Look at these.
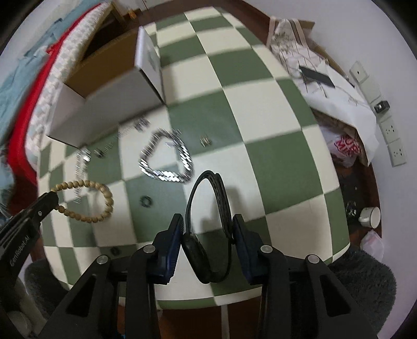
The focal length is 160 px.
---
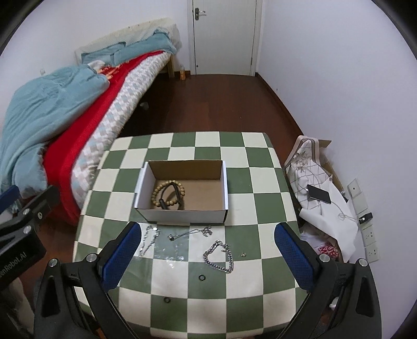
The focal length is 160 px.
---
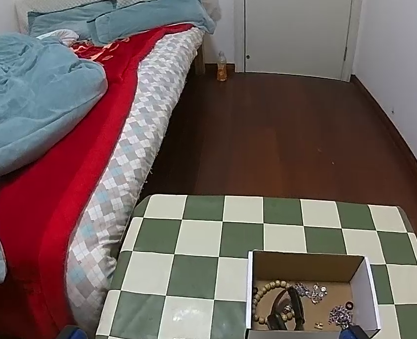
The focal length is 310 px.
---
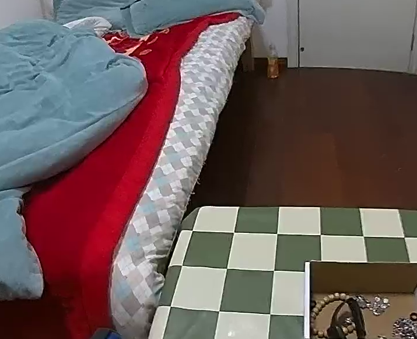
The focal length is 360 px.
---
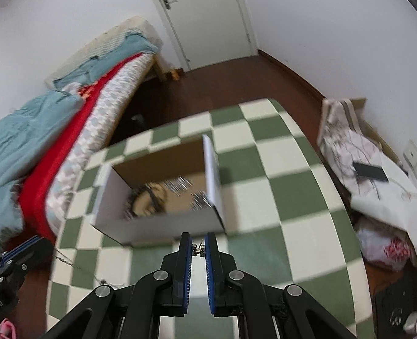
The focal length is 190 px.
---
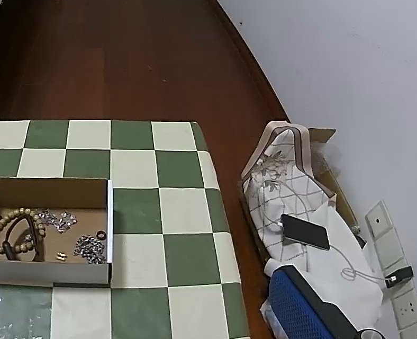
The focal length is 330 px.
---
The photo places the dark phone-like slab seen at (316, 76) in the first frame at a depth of 40.8 centimeters.
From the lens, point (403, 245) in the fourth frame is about 53.5 centimeters away.
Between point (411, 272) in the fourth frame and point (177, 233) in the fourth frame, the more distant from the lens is point (177, 233) in the fourth frame.
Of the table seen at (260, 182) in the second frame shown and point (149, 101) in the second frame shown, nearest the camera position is the table seen at (260, 182) in the second frame shown.
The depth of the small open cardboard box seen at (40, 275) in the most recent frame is 34.7 centimeters.
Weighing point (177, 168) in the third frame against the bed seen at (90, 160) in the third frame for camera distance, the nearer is the bed seen at (90, 160) in the third frame.
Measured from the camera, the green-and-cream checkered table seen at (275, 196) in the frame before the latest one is 26.2 centimeters away.
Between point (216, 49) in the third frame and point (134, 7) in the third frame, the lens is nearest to point (134, 7) in the third frame.
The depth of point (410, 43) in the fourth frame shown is 208.8 centimeters.
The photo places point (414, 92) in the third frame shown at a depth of 133.1 centimeters.
